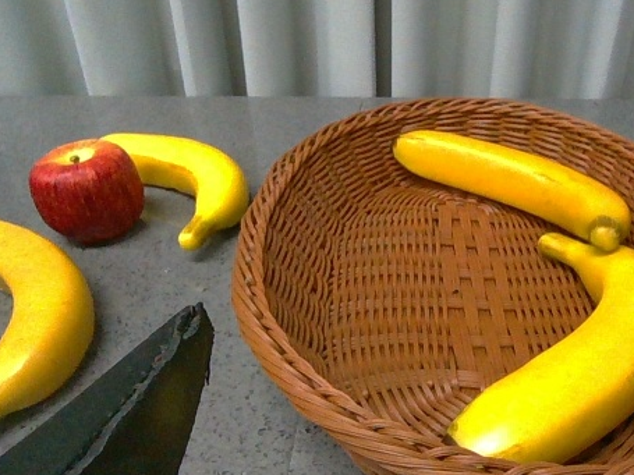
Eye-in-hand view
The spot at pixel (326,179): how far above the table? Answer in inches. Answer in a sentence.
The spot at pixel (326,179) is 1.7 inches above the table.
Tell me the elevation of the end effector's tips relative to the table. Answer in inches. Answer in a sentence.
The fingertips are 6.3 inches off the table.
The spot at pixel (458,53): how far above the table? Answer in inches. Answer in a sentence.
Measured up from the table, the spot at pixel (458,53) is at 1.7 inches.
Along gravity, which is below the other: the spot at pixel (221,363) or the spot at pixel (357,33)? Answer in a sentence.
Of the spot at pixel (221,363) and the spot at pixel (357,33), the spot at pixel (221,363) is lower.
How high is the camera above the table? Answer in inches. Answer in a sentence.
The lens's height over the table is 9.0 inches.
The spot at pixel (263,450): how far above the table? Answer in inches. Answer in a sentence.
Relative to the table, the height of the spot at pixel (263,450) is 0.0 inches.
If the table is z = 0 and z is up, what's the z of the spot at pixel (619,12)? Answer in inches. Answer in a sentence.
Measured up from the table, the spot at pixel (619,12) is at 4.0 inches.
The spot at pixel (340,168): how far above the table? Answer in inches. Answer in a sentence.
Measured up from the table, the spot at pixel (340,168) is at 1.7 inches.
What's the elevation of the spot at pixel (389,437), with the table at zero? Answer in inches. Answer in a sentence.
The spot at pixel (389,437) is 2.7 inches above the table.
